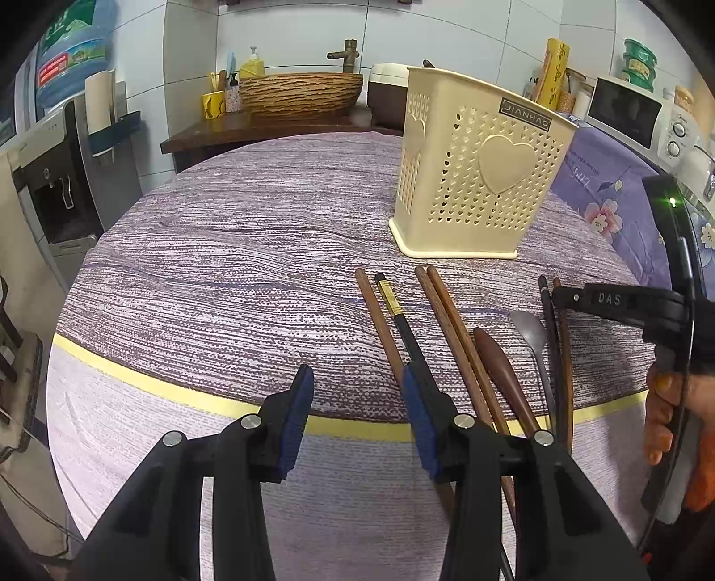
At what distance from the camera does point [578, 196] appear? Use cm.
~60.7 centimeters.
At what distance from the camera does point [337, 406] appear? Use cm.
~14.0 centimeters.
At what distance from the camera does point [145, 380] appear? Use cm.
~13.1 centimeters.
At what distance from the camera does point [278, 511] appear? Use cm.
~9.8 centimeters.
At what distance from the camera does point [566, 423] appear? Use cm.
~12.7 centimeters.
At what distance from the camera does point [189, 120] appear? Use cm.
~65.8 centimeters.
